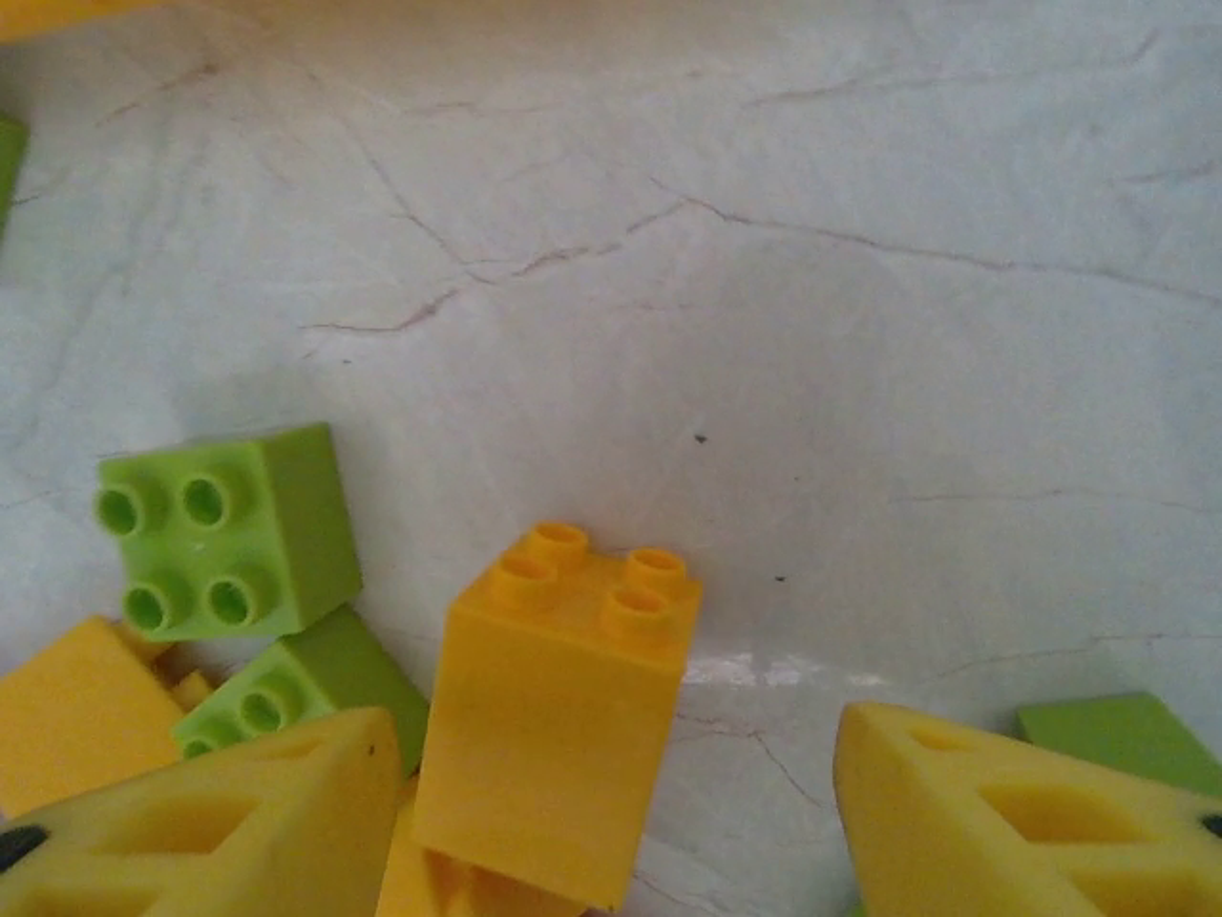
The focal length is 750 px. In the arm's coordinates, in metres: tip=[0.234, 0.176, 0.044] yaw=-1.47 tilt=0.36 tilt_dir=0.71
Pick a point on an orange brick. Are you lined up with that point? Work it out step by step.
Orange brick: at (554, 719)
Going straight down, the gripper lands at: (618, 732)
Error right in the image ≈ -0.009 m
Error up in the image ≈ 0.001 m
Image right, in the arm's axes = (cos(yaw), sin(yaw)) = (cos(-1.47), sin(-1.47)) = (0.101, -0.995)
Image up, in the arm's axes = (-sin(yaw), cos(yaw)) = (0.995, 0.101)
Move = error right × image right + error up × image up = -0.009 × (0.101, -0.995) + 0.001 × (0.995, 0.101) = (0.000, 0.009) m
Goal = tip + move = (0.234, 0.176) + (0.000, 0.009) = (0.234, 0.185) m
Distance to move = √(0.000² + 0.009²) = 0.009 m
Lined up (within 0.02 m)? 0.009 < 0.02, so yes
